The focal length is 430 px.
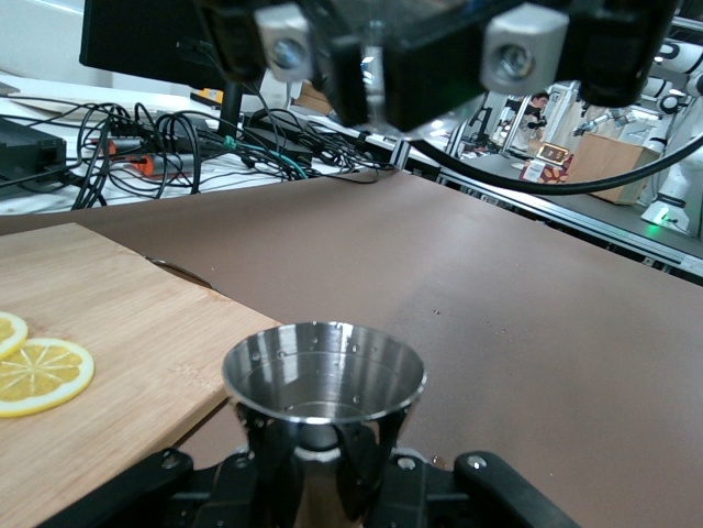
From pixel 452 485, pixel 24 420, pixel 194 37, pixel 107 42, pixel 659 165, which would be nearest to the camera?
pixel 452 485

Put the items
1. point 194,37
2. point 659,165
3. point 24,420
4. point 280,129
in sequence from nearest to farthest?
1. point 24,420
2. point 659,165
3. point 194,37
4. point 280,129

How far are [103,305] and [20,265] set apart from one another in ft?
0.254

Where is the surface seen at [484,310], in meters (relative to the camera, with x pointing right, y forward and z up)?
(0.164, 0.540, -0.053)

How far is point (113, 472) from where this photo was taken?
19.7 centimetres

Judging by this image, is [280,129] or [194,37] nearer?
[194,37]

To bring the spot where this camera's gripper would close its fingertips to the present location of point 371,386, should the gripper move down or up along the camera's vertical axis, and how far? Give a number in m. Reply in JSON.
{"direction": "up", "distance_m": 0.025}

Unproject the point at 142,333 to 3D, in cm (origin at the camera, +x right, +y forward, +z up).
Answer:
(-14.5, 28.8, -4.4)

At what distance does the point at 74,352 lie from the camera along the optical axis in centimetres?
25.0

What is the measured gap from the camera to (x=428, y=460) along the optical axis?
28.5 cm

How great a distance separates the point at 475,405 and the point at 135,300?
28.2cm

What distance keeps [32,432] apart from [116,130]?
1.973 ft

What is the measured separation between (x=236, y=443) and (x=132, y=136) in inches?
24.49

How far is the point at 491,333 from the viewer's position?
483mm

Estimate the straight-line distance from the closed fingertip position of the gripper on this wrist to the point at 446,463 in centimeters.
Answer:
15.7

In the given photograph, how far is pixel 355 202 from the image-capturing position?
828 millimetres

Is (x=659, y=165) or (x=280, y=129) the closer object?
(x=659, y=165)

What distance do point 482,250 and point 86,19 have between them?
75.3cm

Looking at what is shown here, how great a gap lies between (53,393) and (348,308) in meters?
0.267

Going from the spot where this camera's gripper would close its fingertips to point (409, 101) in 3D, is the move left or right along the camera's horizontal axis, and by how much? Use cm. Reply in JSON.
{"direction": "right", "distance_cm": 2.6}

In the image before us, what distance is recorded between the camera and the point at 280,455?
0.314 feet

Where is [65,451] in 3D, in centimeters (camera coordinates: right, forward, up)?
(-13.7, 19.9, -8.6)

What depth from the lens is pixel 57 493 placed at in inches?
7.15

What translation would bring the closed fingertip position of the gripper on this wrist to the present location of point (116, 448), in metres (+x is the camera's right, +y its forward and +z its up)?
(-0.107, 0.044, -0.026)

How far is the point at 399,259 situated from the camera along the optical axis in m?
0.617

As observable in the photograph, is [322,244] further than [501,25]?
Yes

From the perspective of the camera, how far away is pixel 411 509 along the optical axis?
9.3cm
